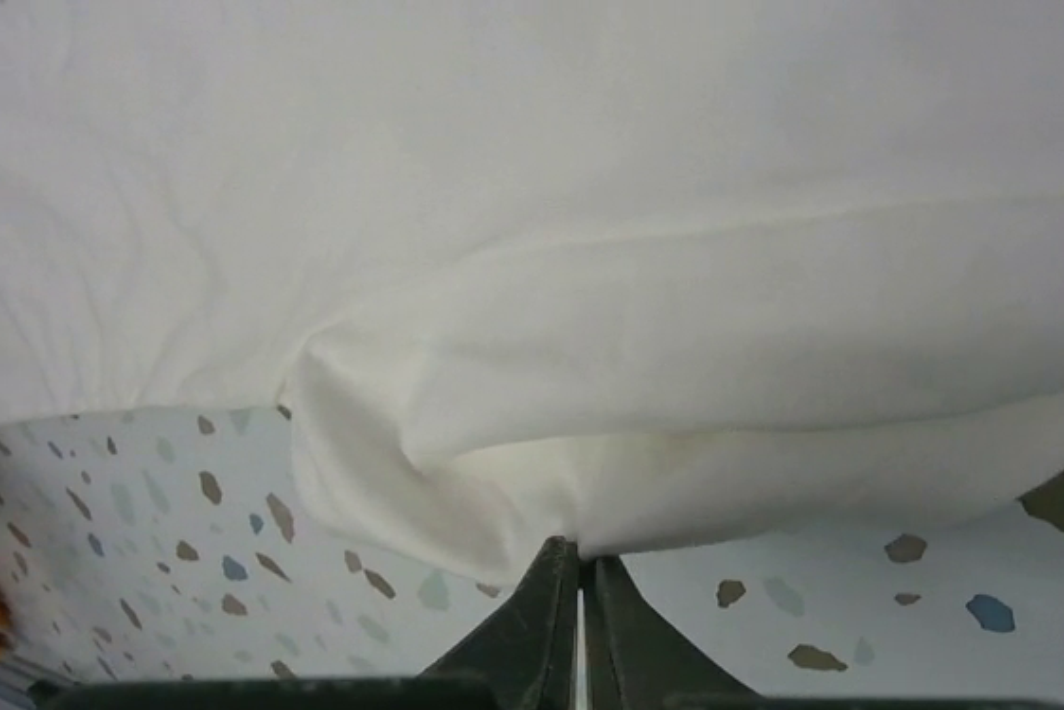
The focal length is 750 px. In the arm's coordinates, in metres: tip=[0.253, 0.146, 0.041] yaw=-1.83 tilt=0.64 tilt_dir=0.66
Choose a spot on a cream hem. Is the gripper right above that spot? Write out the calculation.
Cream hem: at (574, 436)
Where the gripper would land: (650, 488)
Error right in the picture ≈ -0.011 m
Error up in the picture ≈ 0.018 m
Picture right, in the arm's axes = (cos(yaw), sin(yaw)) = (cos(-1.83), sin(-1.83)) = (-0.256, -0.967)
Picture up, in the arm's axes = (-sin(yaw), cos(yaw)) = (0.967, -0.256)
Move = error right * picture right + error up * picture up = -0.011 * (-0.256, -0.967) + 0.018 * (0.967, -0.256) = (0.020, 0.006) m
Goal = tip + move = (0.253, 0.146) + (0.020, 0.006) = (0.273, 0.152) m
Length of the move = sqrt(0.020^2 + 0.006^2) = 0.021 m
Lined up (within 0.02 m)? 0.021 >= 0.02, so no
